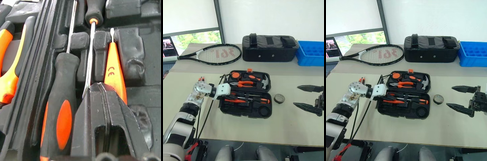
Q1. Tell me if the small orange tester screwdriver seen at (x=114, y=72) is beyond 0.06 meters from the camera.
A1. Yes

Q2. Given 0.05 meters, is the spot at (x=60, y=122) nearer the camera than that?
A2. No

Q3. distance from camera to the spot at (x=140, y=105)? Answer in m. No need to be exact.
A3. Roughly 0.10 meters

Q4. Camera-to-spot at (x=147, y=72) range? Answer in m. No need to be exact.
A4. Roughly 0.11 meters

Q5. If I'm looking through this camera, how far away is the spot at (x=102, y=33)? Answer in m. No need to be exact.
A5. Roughly 0.12 meters

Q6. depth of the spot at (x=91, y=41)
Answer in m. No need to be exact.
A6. Roughly 0.12 meters

